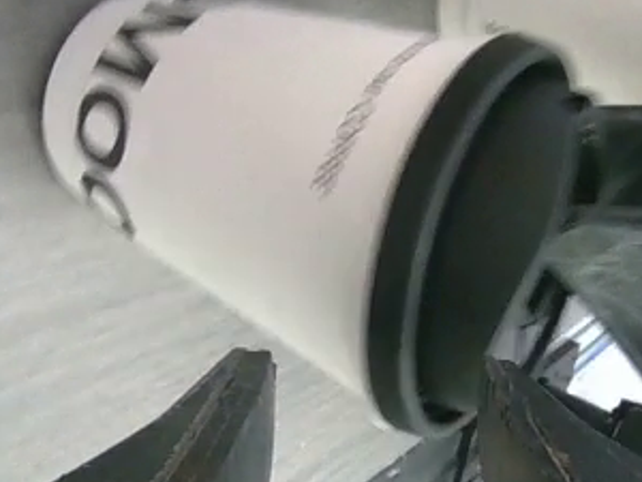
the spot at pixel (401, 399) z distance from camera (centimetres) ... 16
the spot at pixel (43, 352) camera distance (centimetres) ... 25
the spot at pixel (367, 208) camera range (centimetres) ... 15
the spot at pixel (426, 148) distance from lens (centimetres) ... 15
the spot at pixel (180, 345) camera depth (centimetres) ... 30
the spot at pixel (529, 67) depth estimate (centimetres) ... 16
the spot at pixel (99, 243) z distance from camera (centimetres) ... 25
